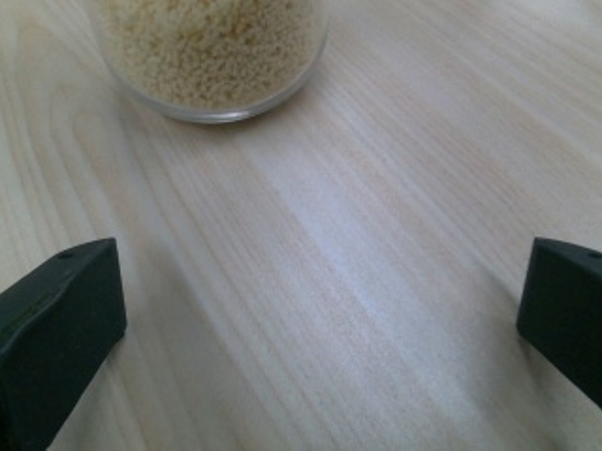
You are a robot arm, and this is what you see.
Is the grain jar at <209, 57> more in the foreground than the spot at pixel <589, 19>? (Y/N)
Y
What's the depth of the spot at pixel <207, 70> in this frame? (in cm) No need to be exact. Reply in plain English.
Close to 14 centimeters.
please estimate depth for the spot at pixel <81, 100>
(in cm) No need to be exact. Reply in plain English.
Approximately 17 centimeters.
From this vantage point, how far off is the spot at pixel <396, 367>? (in cm) No need to be exact. Reply in plain English.
Around 13 centimeters.
Does the spot at pixel <44, 367> appear deeper in the image than the spot at pixel <49, 207>? (Y/N)
N
Check whether the distance from the camera to the spot at pixel <149, 367> exceeds 8 centimeters. (Y/N)
Y
Please give distance of the spot at pixel <589, 19> from the grain jar at <209, 57>. (in cm) No need to be exact. Reply in plain English.
I get 19 centimeters.
Give an estimate of the distance between the spot at pixel <49, 207> and the spot at pixel <149, 367>. (in cm) No need to be exact. Reply in plain English.
My estimate is 7 centimeters.
